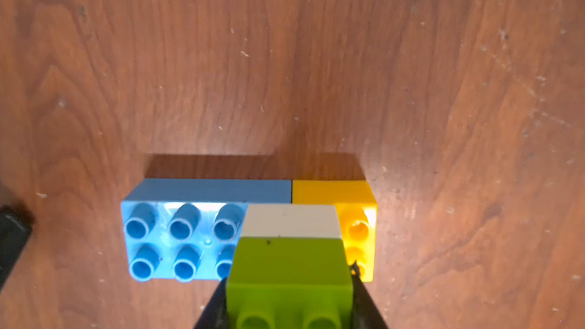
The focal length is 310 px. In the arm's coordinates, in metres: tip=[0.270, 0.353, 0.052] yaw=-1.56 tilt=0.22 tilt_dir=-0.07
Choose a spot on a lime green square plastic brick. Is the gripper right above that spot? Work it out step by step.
Lime green square plastic brick: at (290, 309)
Going straight down, the gripper lands at: (300, 298)
Gap right in the picture ≈ -0.003 m
Gap up in the picture ≈ 0.015 m, ignoring height (the point only appears below the landing spot because of the viewpoint)
Picture right, in the arm's axes = (cos(yaw), sin(yaw)) = (cos(-1.56), sin(-1.56)) = (0.011, -1.000)
Picture up, in the arm's axes = (-sin(yaw), cos(yaw)) = (1.000, 0.011)
Move = gap right × picture right + gap up × picture up = -0.003 × (0.011, -1.000) + 0.015 × (1.000, 0.011) = (0.015, 0.003) m
Target = tip + move = (0.270, 0.353) + (0.015, 0.003) = (0.285, 0.356) m
Length of the move = √(0.015² + 0.003²) = 0.015 m
Lined up (within 0.02 m)? 0.015 < 0.02, so yes
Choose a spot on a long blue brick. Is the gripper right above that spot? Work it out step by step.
Long blue brick: at (174, 231)
Going straight down, the gripper lands at: (300, 298)
Gap right in the picture ≈ -0.046 m
Gap up in the picture ≈ 0.009 m
Picture right, in the arm's axes = (cos(yaw), sin(yaw)) = (cos(-1.56), sin(-1.56)) = (0.011, -1.000)
Picture up, in the arm's axes = (-sin(yaw), cos(yaw)) = (1.000, 0.011)
Move = gap right × picture right + gap up × picture up = -0.046 × (0.011, -1.000) + 0.009 × (1.000, 0.011) = (0.008, 0.046) m
Target = tip + move = (0.270, 0.353) + (0.008, 0.046) = (0.278, 0.399) m
Length of the move = √(0.008² + 0.046²) = 0.047 m
Lined up (within 0.02 m)? 0.047 ≥ 0.02, so no
